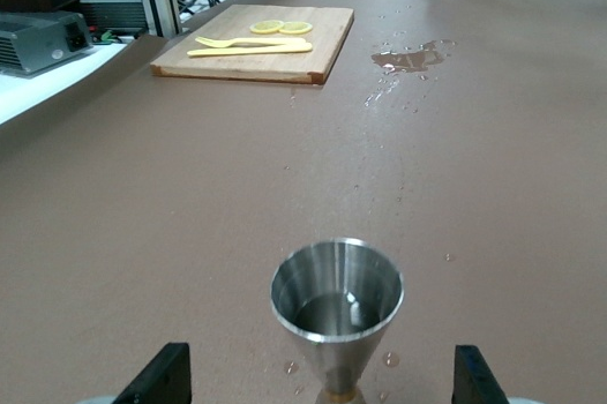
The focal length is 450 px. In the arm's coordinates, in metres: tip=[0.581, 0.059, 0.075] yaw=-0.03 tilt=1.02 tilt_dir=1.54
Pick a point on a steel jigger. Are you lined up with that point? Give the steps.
Steel jigger: pixel (337, 291)
Spot straight below the gripper: (327, 386)
Error right in the picture ≈ 0.004 m
Error up in the picture ≈ 0.026 m
Picture right, in the arm's axes = (cos(yaw), sin(yaw)) = (cos(-0.03), sin(-0.03)) = (1.000, -0.030)
Picture up, in the arm's axes = (-sin(yaw), cos(yaw)) = (0.030, 1.000)
Move = error right × picture right + error up × picture up = 0.004 × (1.000, -0.030) + 0.026 × (0.030, 1.000) = (0.005, 0.026) m
Goal = tip + move = (0.581, 0.059) + (0.005, 0.026) = (0.586, 0.085) m
Distance to move = √(0.005² + 0.026²) = 0.026 m
Lined up (within 0.02 m)? 0.026 ≥ 0.02, so no
